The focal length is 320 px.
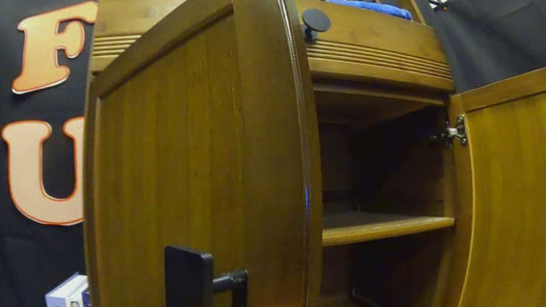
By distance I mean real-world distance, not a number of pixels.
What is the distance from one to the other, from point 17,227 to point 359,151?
3.006ft

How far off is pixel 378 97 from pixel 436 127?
5.80 inches

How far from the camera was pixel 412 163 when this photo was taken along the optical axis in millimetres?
560

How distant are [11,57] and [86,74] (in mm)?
271

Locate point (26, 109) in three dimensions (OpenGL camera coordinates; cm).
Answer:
(-62.2, 14.4, -60.6)

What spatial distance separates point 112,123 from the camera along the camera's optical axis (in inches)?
11.45

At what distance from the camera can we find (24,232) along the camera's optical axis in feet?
1.965

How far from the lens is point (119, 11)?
0.332 m

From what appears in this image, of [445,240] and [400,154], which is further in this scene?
[400,154]

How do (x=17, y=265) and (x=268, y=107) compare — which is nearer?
(x=268, y=107)

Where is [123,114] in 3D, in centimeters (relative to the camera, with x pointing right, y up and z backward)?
(-14.5, 4.6, -27.6)

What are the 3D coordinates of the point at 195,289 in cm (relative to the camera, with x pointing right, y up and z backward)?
(-2.7, -6.0, -10.6)

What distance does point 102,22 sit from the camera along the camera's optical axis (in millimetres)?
323

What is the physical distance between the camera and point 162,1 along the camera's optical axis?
13.82 inches

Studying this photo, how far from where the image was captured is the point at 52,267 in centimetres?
62.2

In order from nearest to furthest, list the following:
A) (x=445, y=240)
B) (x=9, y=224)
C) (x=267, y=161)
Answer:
(x=267, y=161), (x=445, y=240), (x=9, y=224)

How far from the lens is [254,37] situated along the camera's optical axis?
6.41 inches

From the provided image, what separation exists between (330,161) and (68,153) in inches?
25.05

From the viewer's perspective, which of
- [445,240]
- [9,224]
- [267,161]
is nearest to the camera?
[267,161]

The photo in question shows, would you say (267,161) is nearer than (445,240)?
Yes

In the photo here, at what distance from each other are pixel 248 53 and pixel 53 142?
0.692 m

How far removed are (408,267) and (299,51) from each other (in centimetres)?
58.1

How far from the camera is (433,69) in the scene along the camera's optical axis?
45.0cm
